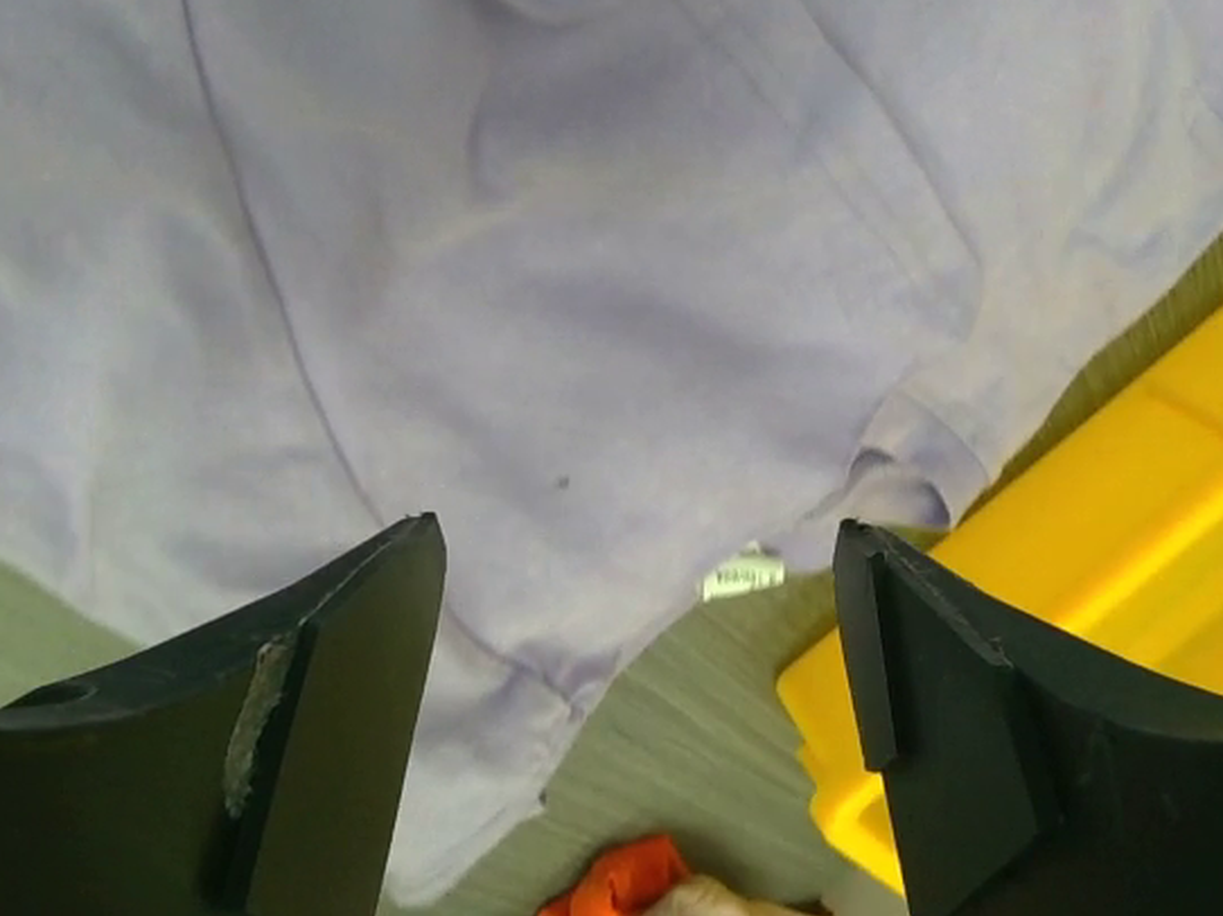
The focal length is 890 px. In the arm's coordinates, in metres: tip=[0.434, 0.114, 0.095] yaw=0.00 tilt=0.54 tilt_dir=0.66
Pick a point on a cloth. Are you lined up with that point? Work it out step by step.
Cloth: at (637, 231)
Spot straight below the gripper: (502, 346)
Gap right in the picture ~ 0.035 m
Gap up in the picture ~ 0.024 m
Picture right, in the arm's axes = (cos(yaw), sin(yaw)) = (cos(0.00), sin(0.00)) = (1.000, 0.000)
Picture up, in the arm's axes = (-sin(yaw), cos(yaw)) = (0.000, 1.000)
Move = gap right * picture right + gap up * picture up = 0.035 * (1.000, 0.000) + 0.024 * (0.000, 1.000) = (0.035, 0.024) m
Target = tip + move = (0.434, 0.114) + (0.035, 0.024) = (0.469, 0.138) m
Length of the move = sqrt(0.035**2 + 0.024**2) = 0.042 m
Lined up (within 0.02 m)? 0.042 >= 0.02, so no
